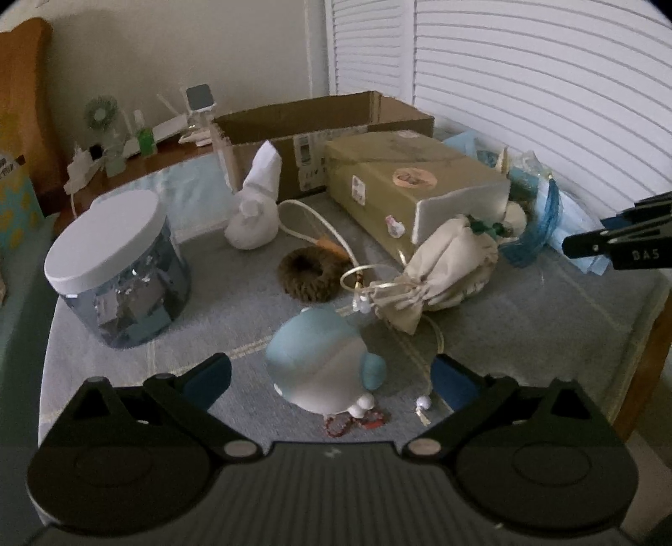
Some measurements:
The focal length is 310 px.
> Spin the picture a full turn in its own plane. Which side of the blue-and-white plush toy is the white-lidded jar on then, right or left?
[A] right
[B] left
[B] left
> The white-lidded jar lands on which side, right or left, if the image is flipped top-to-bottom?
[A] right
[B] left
[B] left
